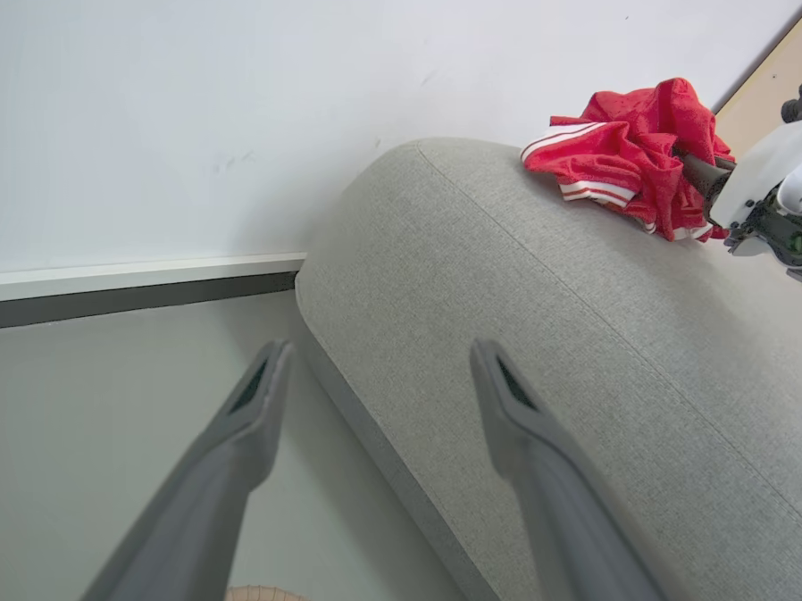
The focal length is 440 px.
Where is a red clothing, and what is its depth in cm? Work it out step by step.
Pixel: (605, 148)
Endpoints: (617, 211), (668, 80)
Size in the image = sqrt((668 - 617)**2 + (211 - 80)**2) = 141 px
True size ~ 11.7 cm
Distance from the camera = focal length * true size / size in the image = 440 * 11.7 / 141 = 36.5 cm
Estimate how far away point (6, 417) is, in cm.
39.0
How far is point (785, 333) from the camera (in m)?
0.380
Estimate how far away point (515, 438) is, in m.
0.076
